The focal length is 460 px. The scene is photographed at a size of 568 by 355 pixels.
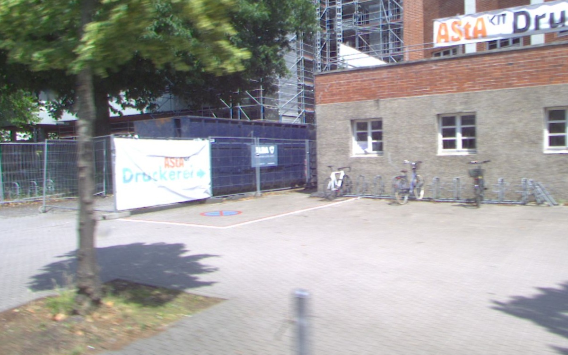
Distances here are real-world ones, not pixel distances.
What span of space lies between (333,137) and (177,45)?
431 inches

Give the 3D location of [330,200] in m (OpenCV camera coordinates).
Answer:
(1.42, 0.67, 14.00)

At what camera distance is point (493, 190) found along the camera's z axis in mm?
12524

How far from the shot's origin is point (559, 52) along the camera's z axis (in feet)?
37.3

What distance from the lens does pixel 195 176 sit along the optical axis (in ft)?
47.6

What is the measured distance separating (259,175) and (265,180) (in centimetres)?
138

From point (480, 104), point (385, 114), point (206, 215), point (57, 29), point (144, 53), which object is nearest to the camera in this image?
point (57, 29)

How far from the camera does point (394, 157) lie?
46.8 feet

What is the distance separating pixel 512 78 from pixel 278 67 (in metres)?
15.5

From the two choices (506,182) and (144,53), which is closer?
(144,53)

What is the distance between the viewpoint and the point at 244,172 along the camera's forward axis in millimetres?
16945

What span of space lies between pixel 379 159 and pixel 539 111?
488 cm

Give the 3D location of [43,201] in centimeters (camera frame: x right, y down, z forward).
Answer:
(-797, 76, 1661)

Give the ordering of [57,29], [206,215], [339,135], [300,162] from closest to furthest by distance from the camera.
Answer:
1. [57,29]
2. [206,215]
3. [339,135]
4. [300,162]

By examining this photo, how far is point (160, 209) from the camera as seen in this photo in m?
13.6

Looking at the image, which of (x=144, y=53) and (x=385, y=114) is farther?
(x=385, y=114)

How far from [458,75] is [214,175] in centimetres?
833

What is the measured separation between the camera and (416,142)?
13805 millimetres

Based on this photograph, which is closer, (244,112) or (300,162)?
(300,162)

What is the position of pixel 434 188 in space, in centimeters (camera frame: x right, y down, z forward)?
(431, 32, 1291)

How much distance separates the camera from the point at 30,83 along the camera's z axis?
24686 mm

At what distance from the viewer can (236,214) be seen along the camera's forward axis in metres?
11.7

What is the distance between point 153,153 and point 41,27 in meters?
8.70
